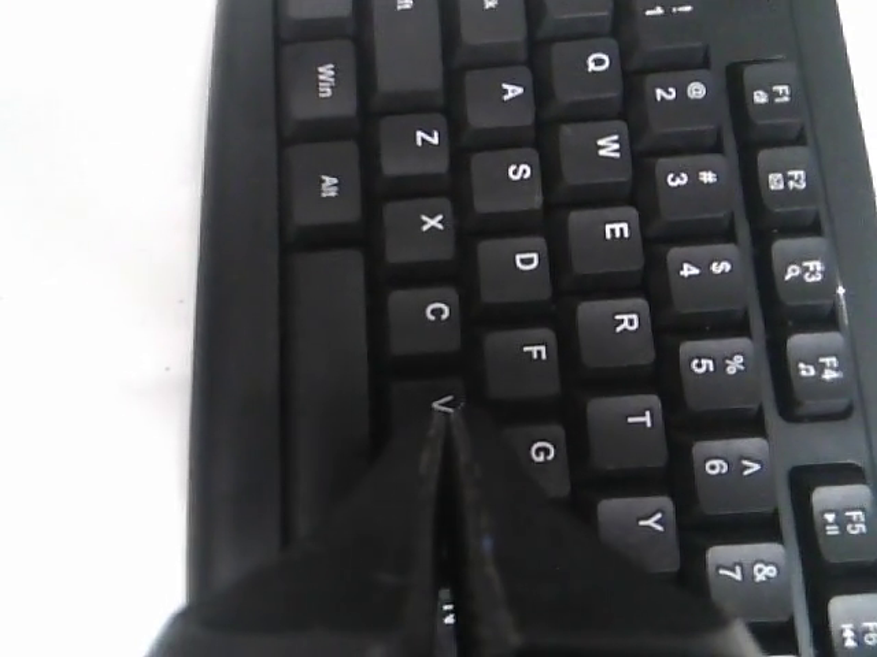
Tell me whether the keyboard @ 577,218 sits left of the fingers.
no
How far ahead, along the approach direction, is the keyboard from the gripper fingers in cm? Reply in plain English.
Around 3.4 cm to go.
wrist view, fingers at the keyboard, up or down? Reply in plain English.
Move up in the image.
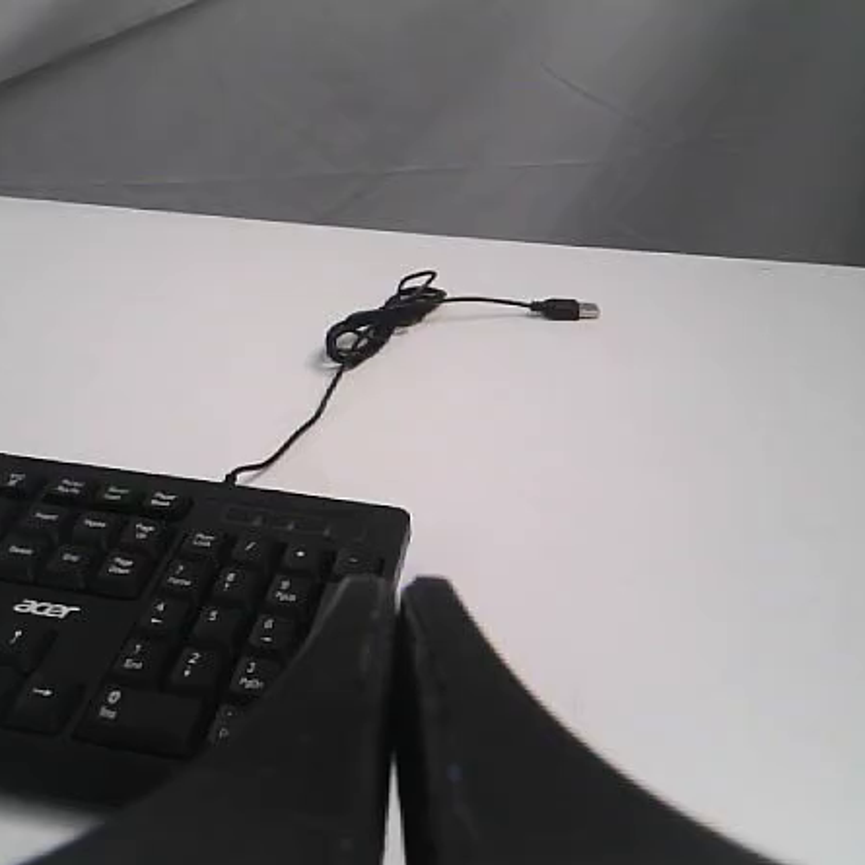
Tell me whether the small white logo @ 28,607 sits left of the fingers.
yes
How far ahead, along the approach direction, is the small white logo @ 28,607 from the gripper fingers in cm? Reply in plain English.
Around 16.5 cm to go.
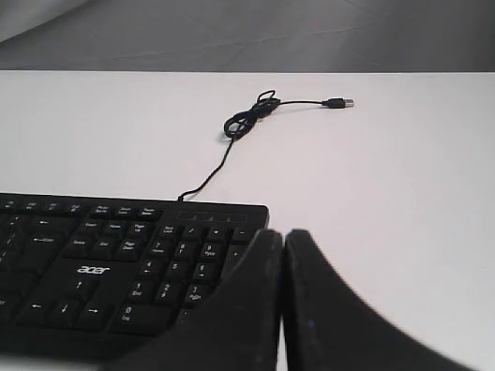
Tell me whether the small white logo @ 93,270 sits left of the fingers.
yes
How far ahead, along the approach direction, is the small white logo @ 93,270 from the gripper fingers in cm? Reply in plain English.
Around 15.8 cm to go.
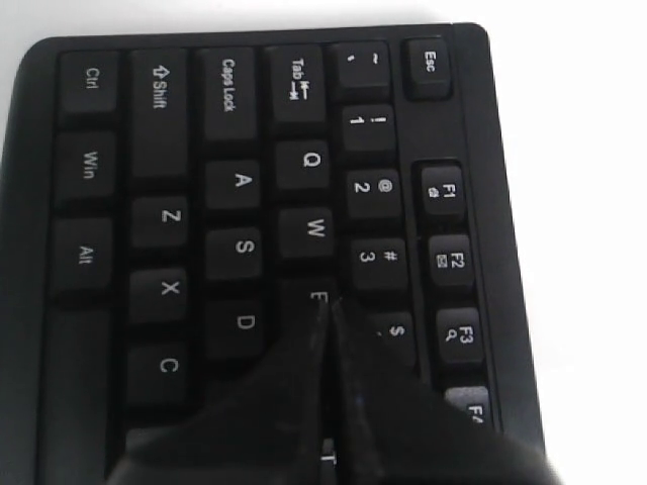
Tell me whether the keyboard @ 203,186 sits left of the fingers.
yes
How far ahead, along the approach direction, is the keyboard from the gripper fingers in cm? Reply in plain English.
Around 2.6 cm to go.
